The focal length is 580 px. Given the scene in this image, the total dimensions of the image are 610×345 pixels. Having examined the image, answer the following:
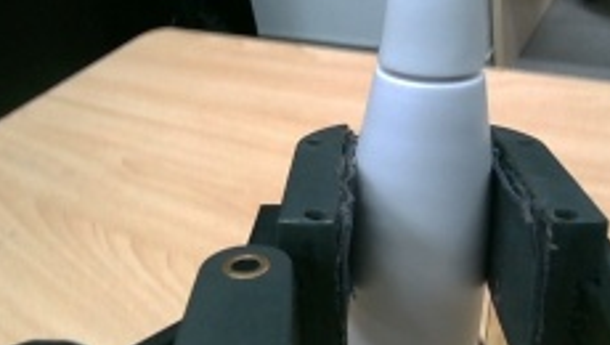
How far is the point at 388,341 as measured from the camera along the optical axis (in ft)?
0.315

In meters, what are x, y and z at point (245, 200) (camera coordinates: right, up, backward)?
(-0.034, -0.016, -0.348)

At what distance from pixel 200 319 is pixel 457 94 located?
48mm

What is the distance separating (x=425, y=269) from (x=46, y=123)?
0.453m

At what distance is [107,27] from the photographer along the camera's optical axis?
1.305m

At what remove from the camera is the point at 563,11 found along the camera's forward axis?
5.174 feet

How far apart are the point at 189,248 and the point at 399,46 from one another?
26.1 cm

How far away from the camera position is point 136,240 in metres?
0.341

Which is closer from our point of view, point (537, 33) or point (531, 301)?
point (531, 301)

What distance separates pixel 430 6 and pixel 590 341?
0.050 metres

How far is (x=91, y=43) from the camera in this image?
1280 millimetres

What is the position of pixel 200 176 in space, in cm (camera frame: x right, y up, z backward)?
(-6.5, -0.2, -37.7)

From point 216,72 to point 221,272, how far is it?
1.428 feet

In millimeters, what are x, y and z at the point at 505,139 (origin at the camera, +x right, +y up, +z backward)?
(35, 6, -97)

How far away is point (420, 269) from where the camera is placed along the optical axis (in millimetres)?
90

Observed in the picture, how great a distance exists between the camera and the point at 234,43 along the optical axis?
53.3cm

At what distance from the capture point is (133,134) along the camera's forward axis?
438 mm

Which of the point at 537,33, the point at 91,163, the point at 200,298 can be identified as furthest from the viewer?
the point at 537,33

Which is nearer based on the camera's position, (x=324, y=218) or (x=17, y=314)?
(x=324, y=218)

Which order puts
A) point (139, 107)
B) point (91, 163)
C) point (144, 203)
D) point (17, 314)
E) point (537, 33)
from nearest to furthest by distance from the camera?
point (17, 314), point (144, 203), point (91, 163), point (139, 107), point (537, 33)

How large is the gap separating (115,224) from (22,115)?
8.02 inches

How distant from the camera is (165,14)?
143.8 centimetres
